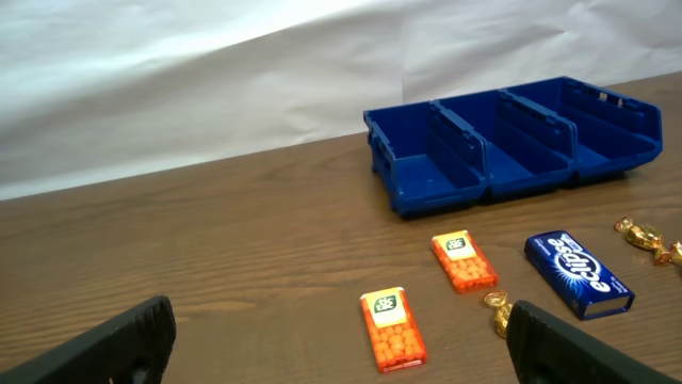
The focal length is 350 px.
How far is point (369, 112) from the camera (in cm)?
48.5
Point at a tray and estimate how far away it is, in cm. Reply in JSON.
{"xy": [501, 139], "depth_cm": 48.2}
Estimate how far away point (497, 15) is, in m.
0.572
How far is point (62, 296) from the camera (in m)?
0.362
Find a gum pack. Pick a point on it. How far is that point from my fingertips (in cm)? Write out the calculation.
Where the fingertips would meet: at (334, 320), depth ≈ 9.6 cm
Gum pack: at (578, 274), depth ≈ 26.5 cm
Forward = object depth - fingertip depth = 26.5 - 9.6 = 16.9 cm
Right of the fingertips ≈ 18.9 cm
Down from the fingertips ≈ 2.7 cm
Total distance = sqrt(forward^2 + right^2 + down^2) = sqrt(16.9^2 + 18.9^2 + 2.7^2) = 25.5 cm
